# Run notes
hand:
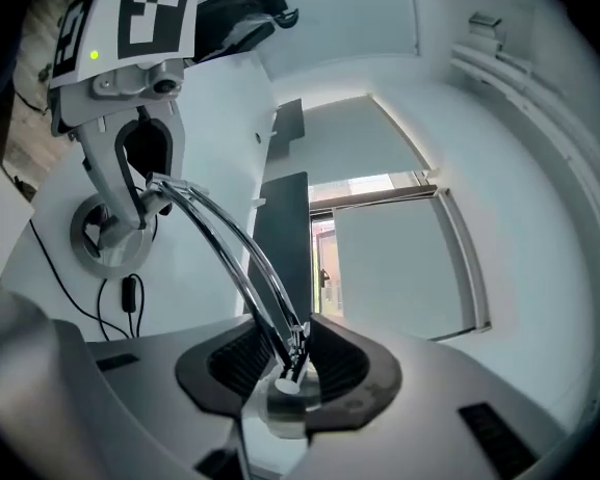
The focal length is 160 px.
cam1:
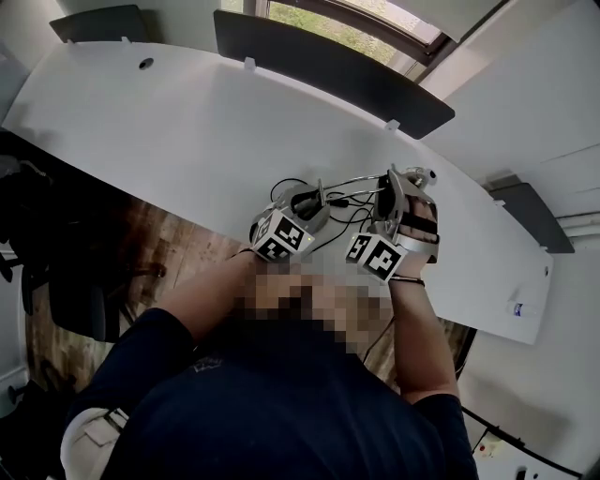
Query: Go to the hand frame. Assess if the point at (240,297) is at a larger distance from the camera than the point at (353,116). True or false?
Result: False.
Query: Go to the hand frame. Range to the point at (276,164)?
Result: In camera coordinates, the point at (276,164) has a depth of 1107 mm.
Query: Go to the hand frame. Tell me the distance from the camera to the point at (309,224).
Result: From where the picture was taken, the point at (309,224) is about 574 mm away.
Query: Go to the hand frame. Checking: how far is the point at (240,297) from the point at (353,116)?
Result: The straight-line distance between the point at (240,297) and the point at (353,116) is 1579 mm.
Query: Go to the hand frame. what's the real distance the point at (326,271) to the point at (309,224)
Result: Taking depth into account, the point at (326,271) and the point at (309,224) are 609 mm apart.
